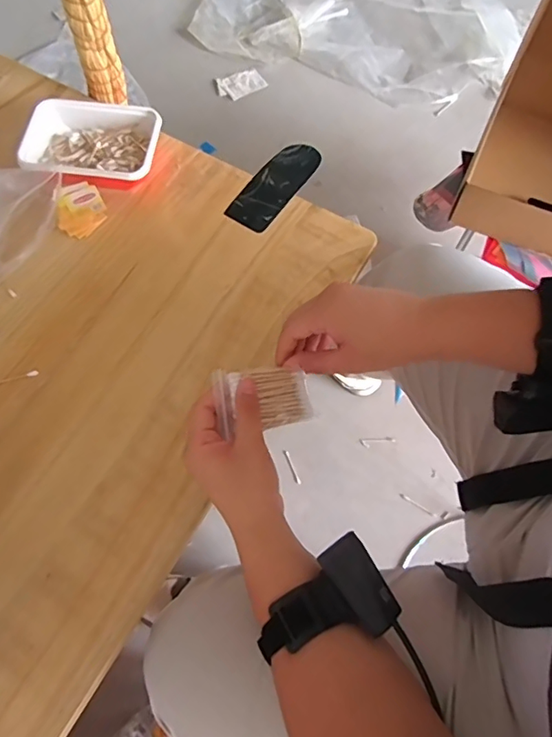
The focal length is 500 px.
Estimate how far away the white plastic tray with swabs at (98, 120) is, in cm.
66.2
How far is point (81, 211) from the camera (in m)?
0.624
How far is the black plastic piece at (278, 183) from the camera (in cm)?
67.2
